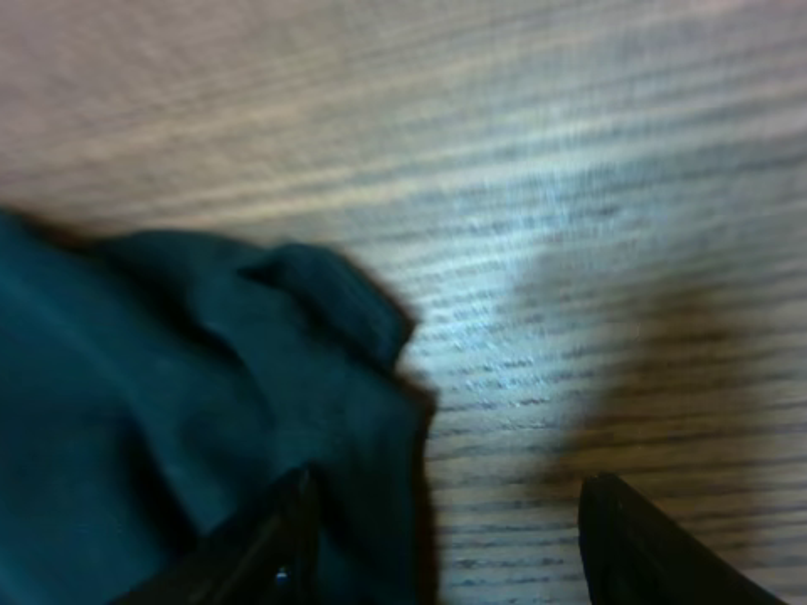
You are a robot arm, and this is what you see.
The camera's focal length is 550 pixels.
Query: Work out how far the gripper fingertips are from the cloth @ <155, 367>.
(1) 36 millimeters
(2) 9 millimeters
(3) 18 millimeters
(4) 71 millimeters
Result: 4
